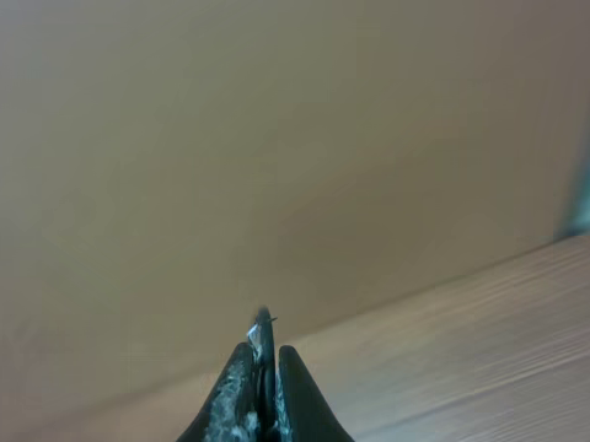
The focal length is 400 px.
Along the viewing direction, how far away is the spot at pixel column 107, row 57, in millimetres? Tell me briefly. Its depth is about 331 millimeters.
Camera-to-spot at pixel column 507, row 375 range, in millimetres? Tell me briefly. Approximately 543 millimeters.
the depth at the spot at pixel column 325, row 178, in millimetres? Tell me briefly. Depth: 469 millimeters.
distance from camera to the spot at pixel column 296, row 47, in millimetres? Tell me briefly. It's about 367 millimeters away.
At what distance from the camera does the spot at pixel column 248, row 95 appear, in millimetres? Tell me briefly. It's 383 millimeters away.
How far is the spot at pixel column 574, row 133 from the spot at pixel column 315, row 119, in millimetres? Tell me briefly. Close to 352 millimeters.
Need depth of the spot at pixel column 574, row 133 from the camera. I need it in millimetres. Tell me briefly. 523 millimeters.
